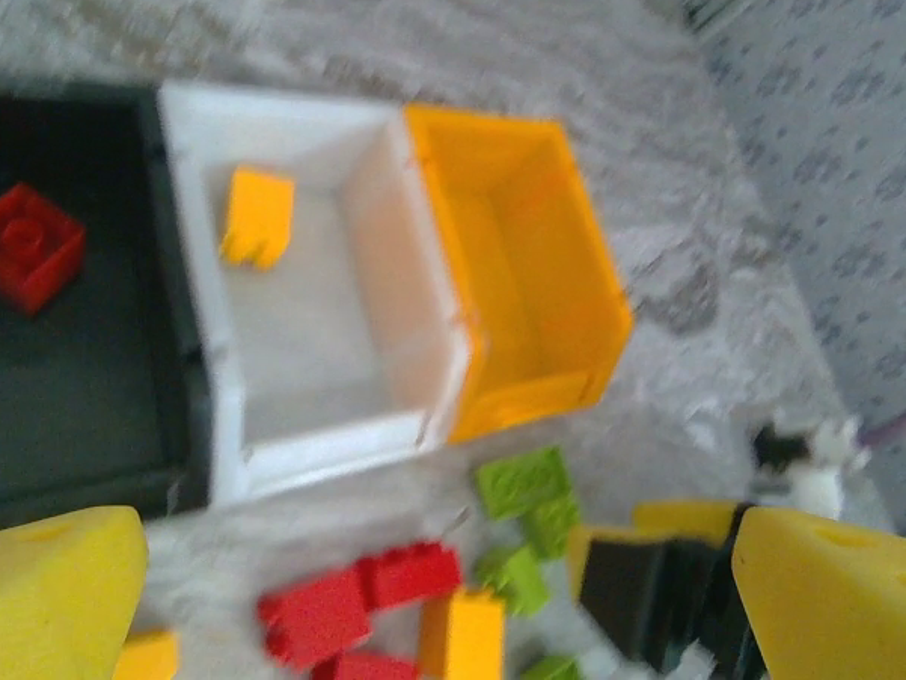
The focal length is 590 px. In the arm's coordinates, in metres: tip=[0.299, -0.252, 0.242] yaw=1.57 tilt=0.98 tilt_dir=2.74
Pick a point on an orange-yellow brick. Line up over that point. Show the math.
Orange-yellow brick: at (462, 626)
Going straight down, the gripper lands at: (202, 569)
Error right in the image ~ 0.122 m
Error up in the image ~ -0.025 m
Image right, in the arm's axes = (cos(yaw), sin(yaw)) = (cos(1.57), sin(1.57)) = (0.001, 1.000)
Image up, in the arm's axes = (-sin(yaw), cos(yaw)) = (-1.000, 0.001)
Move = error right * image right + error up * image up = 0.122 * (0.001, 1.000) + (-0.025) * (-1.000, 0.001) = (0.025, 0.122) m
New position = tip + move = (0.299, -0.252) + (0.025, 0.122) = (0.324, -0.130) m
Length of the move = sqrt(0.025**2 + 0.122**2) = 0.125 m
Lined up to begin with (within 0.02 m)? 0.125 >= 0.02, so no
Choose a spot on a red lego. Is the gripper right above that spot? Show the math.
Red lego: at (20, 246)
Going straight down, the gripper lands at: (202, 569)
Error right in the image ~ -0.098 m
Error up in the image ~ 0.122 m
Image right, in the arm's axes = (cos(yaw), sin(yaw)) = (cos(1.57), sin(1.57)) = (0.001, 1.000)
Image up, in the arm's axes = (-sin(yaw), cos(yaw)) = (-1.000, 0.001)
Move = error right * image right + error up * image up = -0.098 * (0.001, 1.000) + 0.122 * (-1.000, 0.001) = (-0.122, -0.098) m
New position = tip + move = (0.299, -0.252) + (-0.122, -0.098) = (0.177, -0.350) m
Length of the move = sqrt((-0.122)**2 + (-0.098)**2) = 0.156 m
Lined up (within 0.02 m)? 0.156 >= 0.02, so no
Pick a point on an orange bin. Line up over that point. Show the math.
Orange bin: at (546, 317)
Going straight down, the gripper lands at: (202, 569)
Error right in the image ~ 0.195 m
Error up in the image ~ 0.159 m
Image right, in the arm's axes = (cos(yaw), sin(yaw)) = (cos(1.57), sin(1.57)) = (0.001, 1.000)
Image up, in the arm's axes = (-sin(yaw), cos(yaw)) = (-1.000, 0.001)
Move = error right * image right + error up * image up = 0.195 * (0.001, 1.000) + 0.159 * (-1.000, 0.001) = (-0.159, 0.195) m
New position = tip + move = (0.299, -0.252) + (-0.159, 0.195) = (0.140, -0.057) m
Length of the move = sqrt((-0.159)**2 + 0.195**2) = 0.252 m
Lined up to begin with (within 0.02 m)? 0.252 >= 0.02, so no
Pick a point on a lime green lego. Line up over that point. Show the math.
Lime green lego: at (505, 570)
Going straight down, the gripper lands at: (202, 569)
Error right in the image ~ 0.148 m
Error up in the image ~ 0.000 m
Image right, in the arm's axes = (cos(yaw), sin(yaw)) = (cos(1.57), sin(1.57)) = (0.001, 1.000)
Image up, in the arm's axes = (-sin(yaw), cos(yaw)) = (-1.000, 0.001)
Move = error right * image right + error up * image up = 0.148 * (0.001, 1.000) + 0.000 * (-1.000, 0.001) = (0.000, 0.148) m
New position = tip + move = (0.299, -0.252) + (0.000, 0.148) = (0.299, -0.104) m
Length of the move = sqrt(0.000**2 + 0.148**2) = 0.148 m
Lined up to begin with (within 0.02 m)? 0.148 >= 0.02, so no
